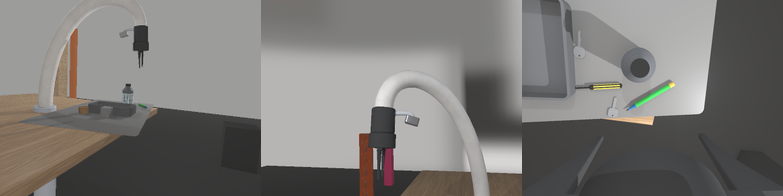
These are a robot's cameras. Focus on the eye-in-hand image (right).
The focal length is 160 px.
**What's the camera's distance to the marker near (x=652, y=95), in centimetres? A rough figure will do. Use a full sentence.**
From where the picture was taken, the marker near (x=652, y=95) is about 38 centimetres away.

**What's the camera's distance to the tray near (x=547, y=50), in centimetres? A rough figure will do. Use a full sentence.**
From where the picture was taken, the tray near (x=547, y=50) is about 33 centimetres away.

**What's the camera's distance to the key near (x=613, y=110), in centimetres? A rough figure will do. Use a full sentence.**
From where the picture was taken, the key near (x=613, y=110) is about 38 centimetres away.

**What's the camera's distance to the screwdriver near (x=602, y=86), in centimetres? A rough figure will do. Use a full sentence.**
From where the picture was taken, the screwdriver near (x=602, y=86) is about 35 centimetres away.

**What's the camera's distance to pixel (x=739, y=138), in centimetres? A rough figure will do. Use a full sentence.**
From where the picture was taken, pixel (x=739, y=138) is about 135 centimetres away.

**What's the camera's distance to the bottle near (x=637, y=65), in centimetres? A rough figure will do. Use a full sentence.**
From where the picture was taken, the bottle near (x=637, y=65) is about 24 centimetres away.

